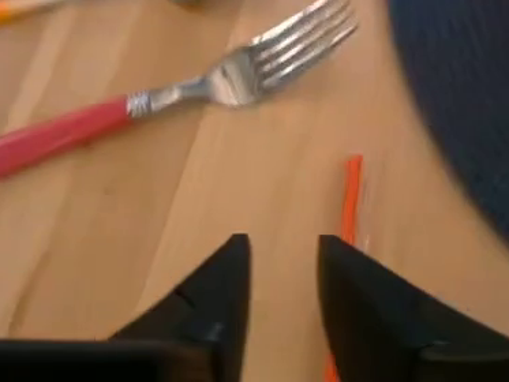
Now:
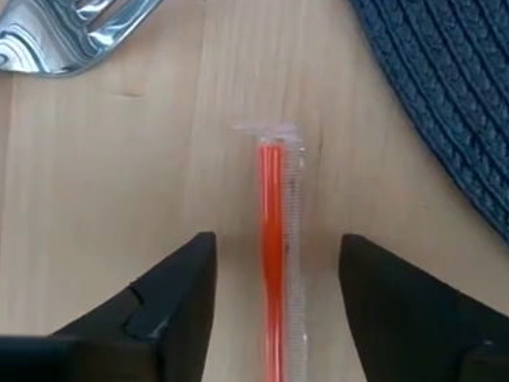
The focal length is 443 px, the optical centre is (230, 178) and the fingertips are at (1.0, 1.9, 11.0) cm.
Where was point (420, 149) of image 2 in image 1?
[448, 170]
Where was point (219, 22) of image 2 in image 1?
[332, 92]
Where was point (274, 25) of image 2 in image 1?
[363, 97]
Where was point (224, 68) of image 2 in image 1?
[331, 117]
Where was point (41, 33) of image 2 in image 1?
[230, 80]
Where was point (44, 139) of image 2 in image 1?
[215, 143]
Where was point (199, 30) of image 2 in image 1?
[320, 95]
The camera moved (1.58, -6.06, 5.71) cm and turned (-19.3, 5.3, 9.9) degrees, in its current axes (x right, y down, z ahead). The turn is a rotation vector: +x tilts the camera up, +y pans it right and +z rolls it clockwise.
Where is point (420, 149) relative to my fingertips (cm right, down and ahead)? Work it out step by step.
Same point in image 1: (448, 170)
Lens distortion: small
Corrected for the turn = (448, 170) rotated by (19.3, -5.3, -9.9) degrees = (396, -19)
Shift in y = -19 - 149 = -168 px
Pixels from centre = -19 - 178 = -197 px
Depth = (focal length × move down - pixels from centre × move ahead) / shift = (443 × (-6.06) - (-197) × 5.71) / (-168) = (-2684.58 - (-1124.87)) / (-168) = -1559.71 / (-168) = 9.3 cm
Right of the camera = (x - centre x) × depth / focal length = (420 - 230) × 9.3 / 443 = 4.0 cm
Down from the camera = (y - centre y) × depth / focal length = (149 - 178) × 9.3 / 443 = -0.6 cm
Offset = (right, down, depth) - fingertips = (4.0, -0.6, 9.3) - (1.0, 1.9, 11.0) = (3.0, -2.5, -1.7) cm
Is that point where the fingertips would close? no
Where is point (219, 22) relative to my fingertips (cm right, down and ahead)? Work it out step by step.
Same point in image 1: (332, 92)
Lens distortion: small
Corrected for the turn = (332, 92) rotated by (19.3, -5.3, -9.9) degrees = (269, -93)
Shift in y = -93 - 22 = -115 px
Pixels from centre = -93 - 178 = -271 px
Depth = (focal length × move down - pixels from centre × move ahead) / shift = (443 × (-6.06) - (-271) × 5.71) / (-115) = (-2684.58 - (-1547.41)) / (-115) = -1137.17 / (-115) = 9.9 cm
Right of the camera = (x - centre x) × depth / focal length = (219 - 230) × 9.9 / 443 = -0.2 cm
Down from the camera = (y - centre y) × depth / focal length = (22 - 178) × 9.9 / 443 = -3.5 cm
Offset = (right, down, depth) - fingertips = (-0.2, -3.5, 9.9) - (1.0, 1.9, 11.0) = (-1.2, -5.4, -1.1) cm
Is that point where the fingertips would close? no
